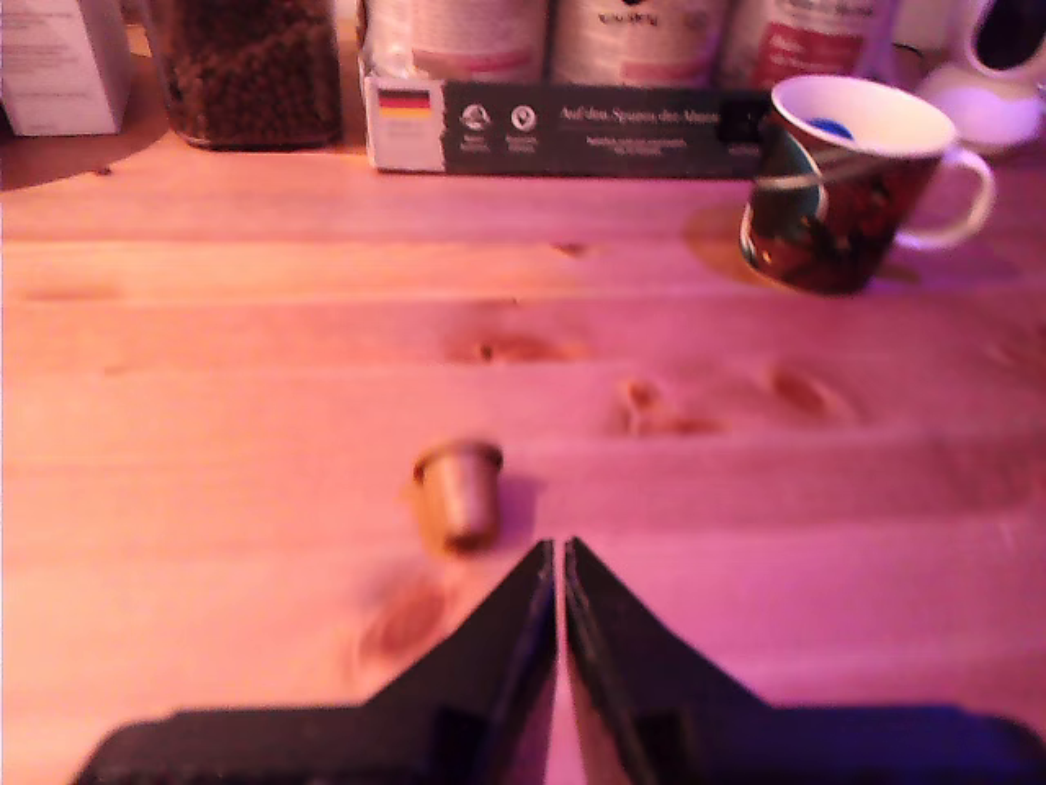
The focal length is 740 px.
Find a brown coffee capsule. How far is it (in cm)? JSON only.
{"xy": [455, 475], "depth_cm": 23.5}
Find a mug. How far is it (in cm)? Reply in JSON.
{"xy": [855, 148], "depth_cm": 30.9}
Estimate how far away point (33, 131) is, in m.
0.410
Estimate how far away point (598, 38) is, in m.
0.387
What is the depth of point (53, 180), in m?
0.386
